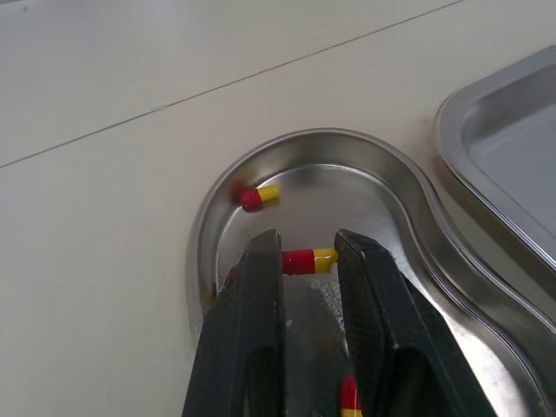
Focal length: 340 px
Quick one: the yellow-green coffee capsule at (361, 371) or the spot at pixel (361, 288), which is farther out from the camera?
no yellow-green coffee capsule in view
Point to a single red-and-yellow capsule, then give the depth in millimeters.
(308, 260), 103 mm
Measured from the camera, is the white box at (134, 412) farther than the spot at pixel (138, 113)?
can't see any white box
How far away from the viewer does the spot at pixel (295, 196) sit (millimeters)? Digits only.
182
